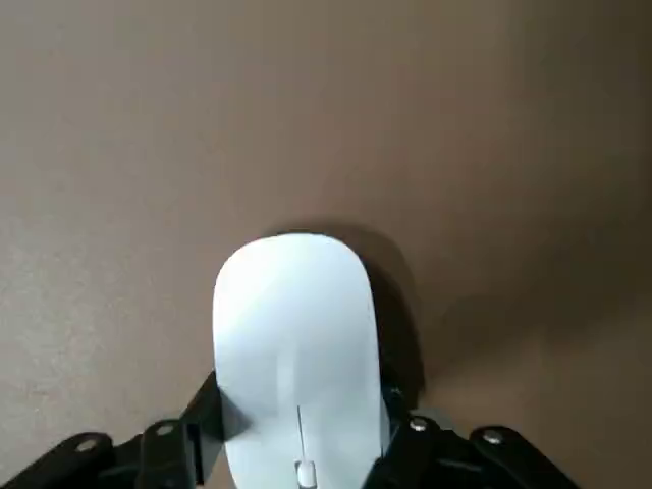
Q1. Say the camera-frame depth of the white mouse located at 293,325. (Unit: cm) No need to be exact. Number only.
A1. 14

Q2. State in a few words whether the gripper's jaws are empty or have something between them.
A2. Something between them

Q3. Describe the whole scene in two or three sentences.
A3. A white computer mouse with a scroll wheel sits between the two black fingers of a gripper at the bottom of the view. Behind it is a plain brownish surface, otherwise bare. The light is uneven, with the right side darker and a shadow beside the mouse.

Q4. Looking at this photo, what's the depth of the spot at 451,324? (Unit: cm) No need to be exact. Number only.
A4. 16

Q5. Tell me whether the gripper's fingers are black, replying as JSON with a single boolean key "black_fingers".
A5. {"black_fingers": true}

